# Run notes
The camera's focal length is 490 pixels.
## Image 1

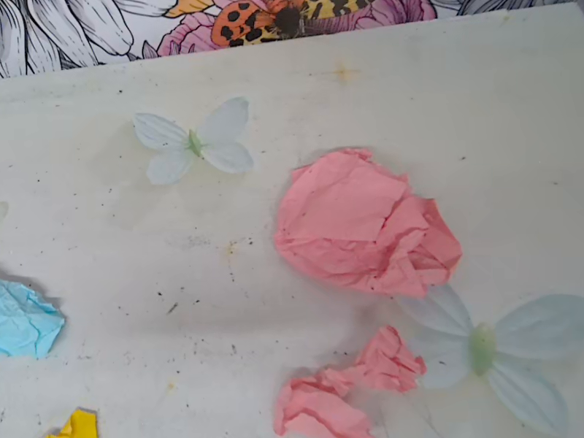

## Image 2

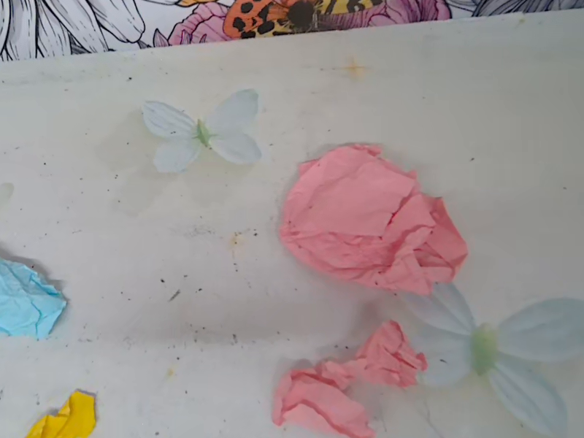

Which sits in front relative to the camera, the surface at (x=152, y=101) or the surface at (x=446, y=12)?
surface at (x=152, y=101)
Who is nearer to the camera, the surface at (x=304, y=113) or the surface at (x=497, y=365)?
surface at (x=497, y=365)
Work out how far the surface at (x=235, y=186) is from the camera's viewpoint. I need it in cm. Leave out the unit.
39.3
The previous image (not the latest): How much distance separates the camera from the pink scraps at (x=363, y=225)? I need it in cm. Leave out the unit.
34.7
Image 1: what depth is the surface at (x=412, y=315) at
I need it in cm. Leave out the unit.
35.6
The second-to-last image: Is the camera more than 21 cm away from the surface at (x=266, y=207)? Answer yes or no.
yes
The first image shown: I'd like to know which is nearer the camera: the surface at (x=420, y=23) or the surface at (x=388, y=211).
surface at (x=388, y=211)
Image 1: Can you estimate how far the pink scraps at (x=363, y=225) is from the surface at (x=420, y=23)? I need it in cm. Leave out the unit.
24.4
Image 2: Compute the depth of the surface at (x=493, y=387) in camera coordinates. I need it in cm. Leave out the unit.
33.6
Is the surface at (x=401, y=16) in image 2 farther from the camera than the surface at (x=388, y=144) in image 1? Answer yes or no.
yes
